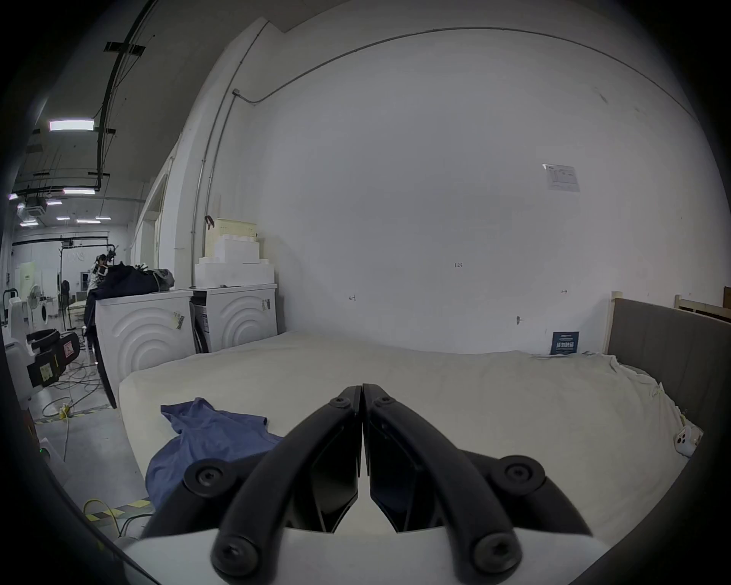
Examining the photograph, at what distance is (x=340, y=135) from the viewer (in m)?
1.326

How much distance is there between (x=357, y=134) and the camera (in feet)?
4.168

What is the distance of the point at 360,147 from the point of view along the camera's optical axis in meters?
1.269

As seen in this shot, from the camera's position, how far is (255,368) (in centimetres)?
82.8

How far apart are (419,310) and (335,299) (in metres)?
0.559

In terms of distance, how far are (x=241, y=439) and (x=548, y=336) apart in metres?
1.387

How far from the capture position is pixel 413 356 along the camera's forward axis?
1.027 m

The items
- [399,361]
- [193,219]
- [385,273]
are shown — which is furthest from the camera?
[193,219]

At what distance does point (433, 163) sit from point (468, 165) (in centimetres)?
20.9

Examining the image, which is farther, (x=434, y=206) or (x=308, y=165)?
(x=308, y=165)

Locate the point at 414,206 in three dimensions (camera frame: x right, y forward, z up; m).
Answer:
(0.281, 1.163, 0.495)

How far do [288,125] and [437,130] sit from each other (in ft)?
4.604

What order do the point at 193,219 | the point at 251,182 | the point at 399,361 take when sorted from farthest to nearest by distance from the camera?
the point at 251,182 > the point at 193,219 > the point at 399,361

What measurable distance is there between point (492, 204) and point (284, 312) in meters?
1.637

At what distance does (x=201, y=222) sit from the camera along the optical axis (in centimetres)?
162.3

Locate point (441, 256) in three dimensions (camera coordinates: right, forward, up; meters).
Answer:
(0.410, 1.125, 0.197)

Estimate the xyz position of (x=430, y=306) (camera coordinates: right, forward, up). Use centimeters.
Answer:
(35.7, 117.0, -7.3)

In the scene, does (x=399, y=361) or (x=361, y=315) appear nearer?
(x=399, y=361)

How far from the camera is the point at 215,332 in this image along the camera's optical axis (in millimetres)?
1063

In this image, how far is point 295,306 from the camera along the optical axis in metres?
1.605

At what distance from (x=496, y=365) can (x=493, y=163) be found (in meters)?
1.066

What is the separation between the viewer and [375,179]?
125.0 centimetres

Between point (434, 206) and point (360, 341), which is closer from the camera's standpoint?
point (434, 206)
